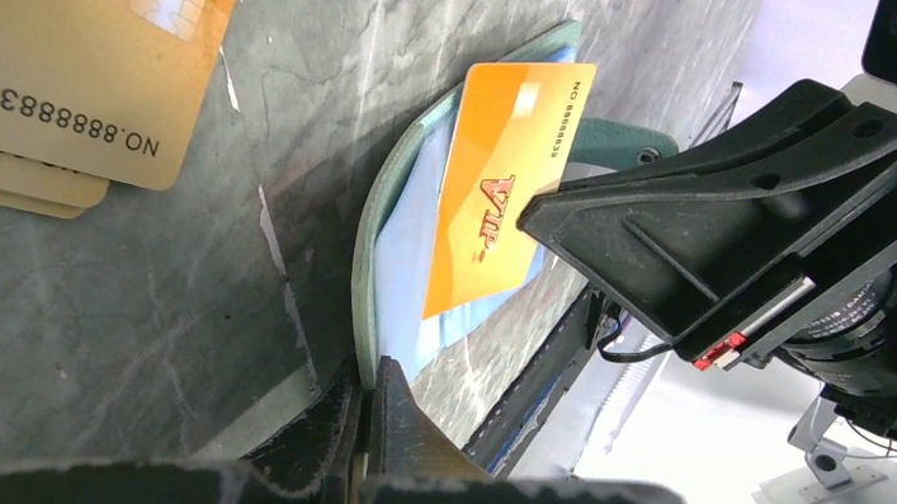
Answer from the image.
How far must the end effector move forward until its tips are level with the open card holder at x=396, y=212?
About 1.1 in along the axis.
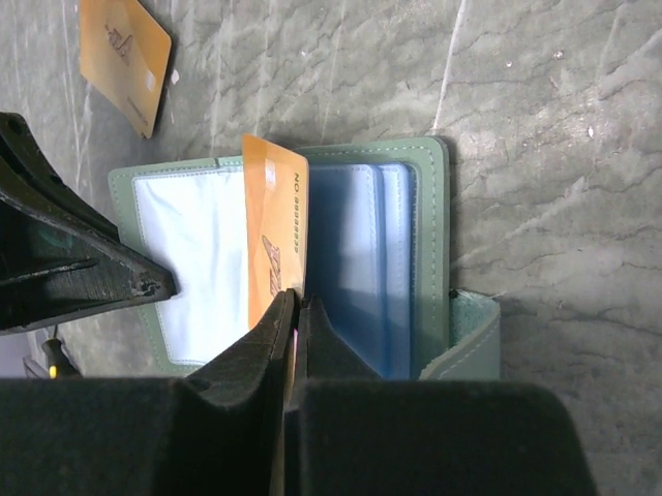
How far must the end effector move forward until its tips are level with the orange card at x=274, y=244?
About 0.7 in along the axis.
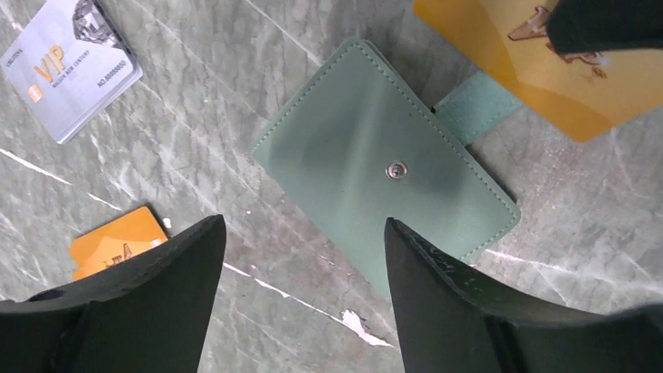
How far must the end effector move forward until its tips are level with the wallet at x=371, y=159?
About 1.2 in along the axis.
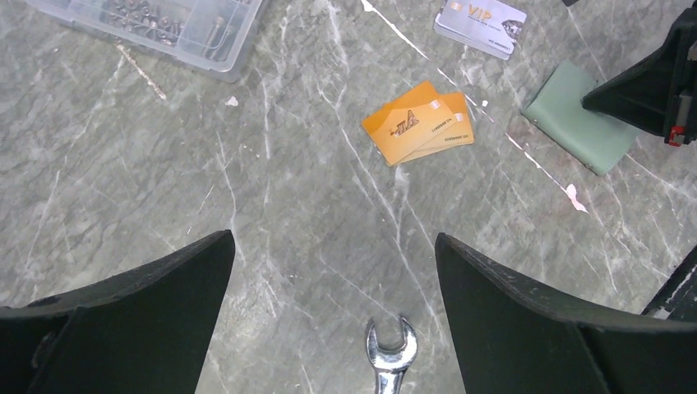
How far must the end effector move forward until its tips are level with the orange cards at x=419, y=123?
About 8.1 in along the axis.
